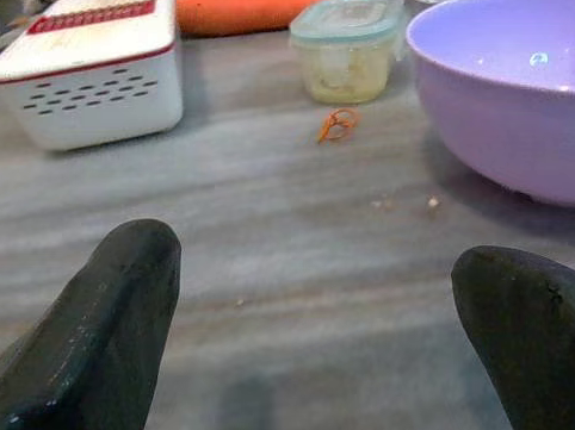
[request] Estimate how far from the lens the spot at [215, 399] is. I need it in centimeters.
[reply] About 13.7cm.
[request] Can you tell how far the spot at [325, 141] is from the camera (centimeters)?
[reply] About 25.2cm.
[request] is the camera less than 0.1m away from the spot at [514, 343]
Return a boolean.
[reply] True
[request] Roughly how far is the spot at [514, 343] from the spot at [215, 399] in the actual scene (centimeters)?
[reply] About 8.7cm.
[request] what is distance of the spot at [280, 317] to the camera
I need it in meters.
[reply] About 0.158m.
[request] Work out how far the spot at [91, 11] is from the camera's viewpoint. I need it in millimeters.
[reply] About 318mm.
